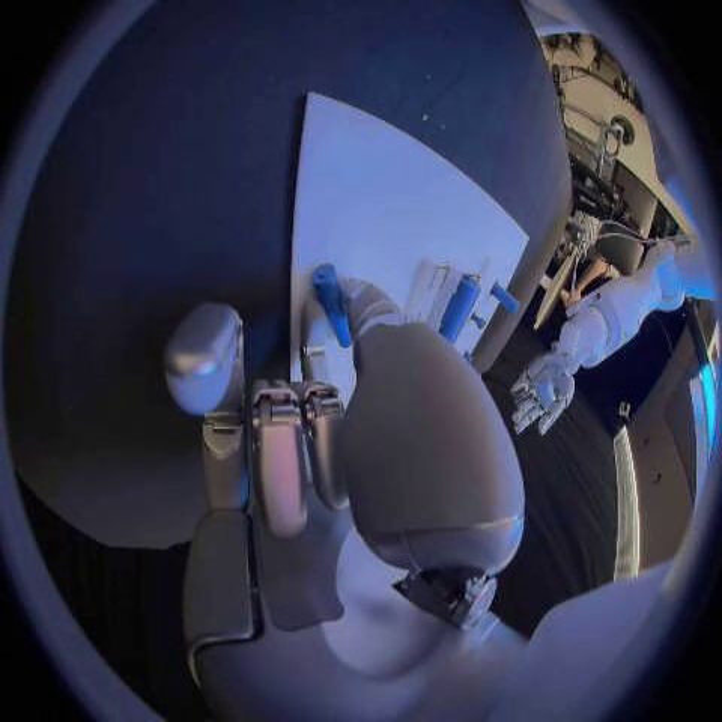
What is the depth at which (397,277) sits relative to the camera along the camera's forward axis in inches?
6.14

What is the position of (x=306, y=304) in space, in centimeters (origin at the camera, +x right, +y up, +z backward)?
(-3.2, 2.8, -12.5)

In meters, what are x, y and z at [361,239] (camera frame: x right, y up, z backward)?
(0.003, 0.061, -0.120)

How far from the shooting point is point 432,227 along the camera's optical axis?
0.144 metres

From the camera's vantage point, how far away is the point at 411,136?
0.307ft

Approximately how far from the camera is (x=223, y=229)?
0.254 ft

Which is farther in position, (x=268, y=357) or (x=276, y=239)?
(x=268, y=357)

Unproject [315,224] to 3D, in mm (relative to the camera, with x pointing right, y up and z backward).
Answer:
(-22, 59, -100)

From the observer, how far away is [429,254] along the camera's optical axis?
0.160 metres

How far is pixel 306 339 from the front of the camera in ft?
0.450

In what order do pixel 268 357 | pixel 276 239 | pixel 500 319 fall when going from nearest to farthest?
pixel 276 239 → pixel 268 357 → pixel 500 319

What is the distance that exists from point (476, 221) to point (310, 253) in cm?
17.1

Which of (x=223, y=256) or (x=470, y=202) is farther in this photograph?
(x=470, y=202)

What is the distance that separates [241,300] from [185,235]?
0.042 metres

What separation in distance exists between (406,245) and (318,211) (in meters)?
0.074

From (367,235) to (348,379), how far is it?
0.108m

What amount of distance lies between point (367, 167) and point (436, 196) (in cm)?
6.6

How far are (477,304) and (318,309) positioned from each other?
0.239 meters

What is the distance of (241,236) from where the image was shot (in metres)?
0.084

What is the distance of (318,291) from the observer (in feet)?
0.376

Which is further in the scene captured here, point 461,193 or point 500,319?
point 500,319

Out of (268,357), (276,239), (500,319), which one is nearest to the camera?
(276,239)

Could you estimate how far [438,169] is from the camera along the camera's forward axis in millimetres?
115
